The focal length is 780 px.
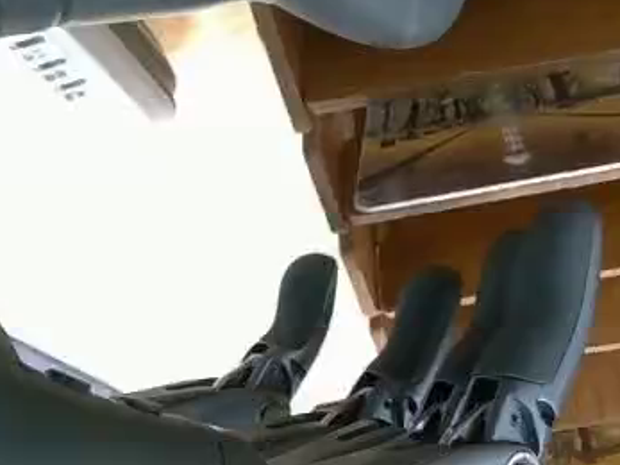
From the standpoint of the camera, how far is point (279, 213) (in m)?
0.333

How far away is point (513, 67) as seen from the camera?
140 mm

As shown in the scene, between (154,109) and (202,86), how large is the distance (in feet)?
0.110

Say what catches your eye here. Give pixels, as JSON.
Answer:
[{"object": "card", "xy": [517, 129]}]

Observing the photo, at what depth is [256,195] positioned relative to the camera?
320mm

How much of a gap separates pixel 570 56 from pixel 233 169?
18.4 centimetres

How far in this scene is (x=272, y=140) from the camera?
0.959ft

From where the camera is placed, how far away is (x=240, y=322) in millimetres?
422

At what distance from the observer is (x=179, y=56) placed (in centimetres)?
25.2

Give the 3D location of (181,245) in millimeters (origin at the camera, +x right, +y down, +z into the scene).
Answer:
(-53, 6, 348)

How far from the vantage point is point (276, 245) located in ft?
1.165

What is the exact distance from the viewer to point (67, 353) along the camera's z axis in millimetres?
431

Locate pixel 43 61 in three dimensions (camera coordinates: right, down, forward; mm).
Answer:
(-67, -44, 220)
